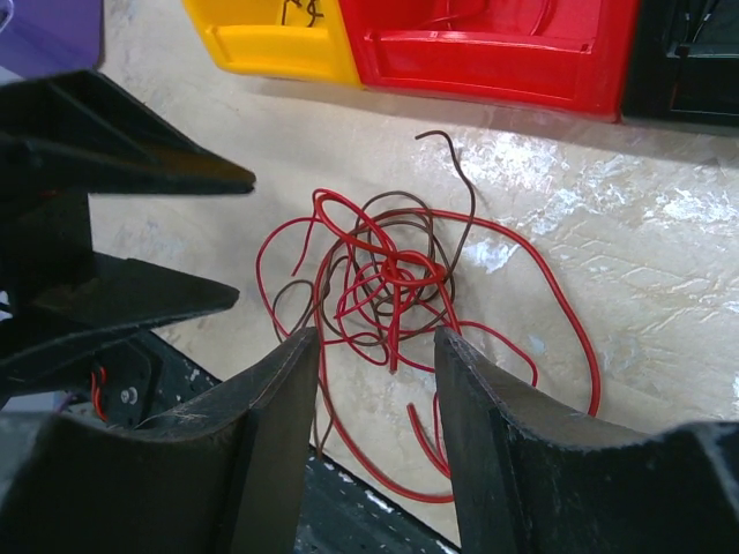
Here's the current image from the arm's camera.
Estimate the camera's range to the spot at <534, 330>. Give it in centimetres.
20.6 cm.
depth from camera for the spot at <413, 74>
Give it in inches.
8.1 in.
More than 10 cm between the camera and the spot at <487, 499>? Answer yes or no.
No.
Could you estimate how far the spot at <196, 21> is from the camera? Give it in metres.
0.263 m.
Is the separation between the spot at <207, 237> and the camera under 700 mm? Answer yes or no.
Yes.
